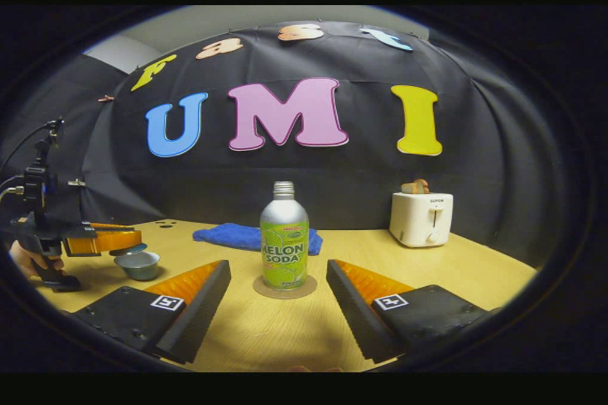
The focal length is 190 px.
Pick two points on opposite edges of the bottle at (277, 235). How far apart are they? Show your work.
Real span ≈ 6.8 cm
Edges: (261, 235), (308, 235)
Span in pixels = 308 − 261 = 47 px
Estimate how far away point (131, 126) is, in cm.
62.6
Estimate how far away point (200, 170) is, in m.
0.642
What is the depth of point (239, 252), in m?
0.445
